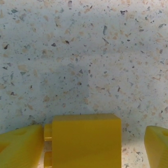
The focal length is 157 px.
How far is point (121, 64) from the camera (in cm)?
10.6
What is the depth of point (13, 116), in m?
0.093
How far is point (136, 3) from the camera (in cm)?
10.9
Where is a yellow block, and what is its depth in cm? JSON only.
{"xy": [85, 138], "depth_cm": 8.3}
